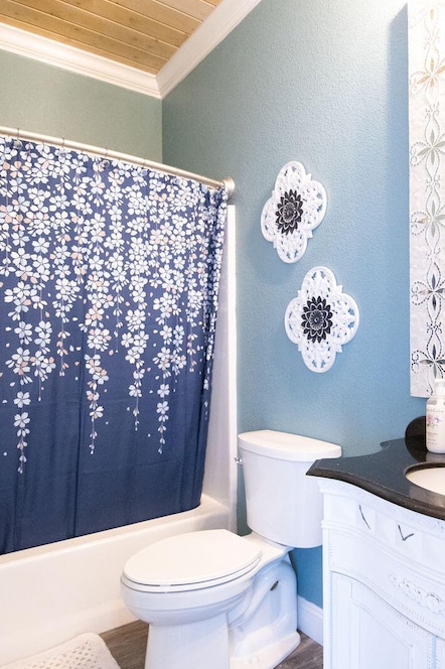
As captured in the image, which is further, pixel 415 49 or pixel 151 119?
pixel 151 119

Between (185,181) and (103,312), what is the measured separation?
68cm

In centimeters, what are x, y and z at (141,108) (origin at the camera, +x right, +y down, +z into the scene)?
(-45, -127, 287)

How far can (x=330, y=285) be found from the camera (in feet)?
5.55

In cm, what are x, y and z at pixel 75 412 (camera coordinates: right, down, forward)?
(-58, 31, 198)

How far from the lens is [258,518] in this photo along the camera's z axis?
1.76 meters

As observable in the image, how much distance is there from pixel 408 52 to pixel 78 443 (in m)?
1.78

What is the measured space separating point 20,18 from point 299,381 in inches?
82.5

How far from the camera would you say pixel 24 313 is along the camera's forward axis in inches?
74.0

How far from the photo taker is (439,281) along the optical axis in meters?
1.32

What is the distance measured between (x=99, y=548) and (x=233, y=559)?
2.32 feet

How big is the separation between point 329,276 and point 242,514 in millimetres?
1182

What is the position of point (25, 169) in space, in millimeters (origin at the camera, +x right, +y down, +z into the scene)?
(-710, -594, 1876)

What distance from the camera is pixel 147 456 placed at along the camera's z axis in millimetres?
2151

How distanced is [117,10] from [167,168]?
2.60ft

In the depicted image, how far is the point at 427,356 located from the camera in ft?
4.43

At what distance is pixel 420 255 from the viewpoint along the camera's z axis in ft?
4.50

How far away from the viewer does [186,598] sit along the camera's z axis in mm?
1369

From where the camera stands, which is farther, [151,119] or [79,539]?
[151,119]

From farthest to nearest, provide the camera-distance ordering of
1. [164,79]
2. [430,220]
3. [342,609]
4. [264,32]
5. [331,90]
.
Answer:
[164,79] → [264,32] → [331,90] → [430,220] → [342,609]

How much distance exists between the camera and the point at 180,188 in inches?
85.9

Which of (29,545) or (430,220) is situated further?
(29,545)

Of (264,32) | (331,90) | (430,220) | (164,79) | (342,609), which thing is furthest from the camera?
(164,79)
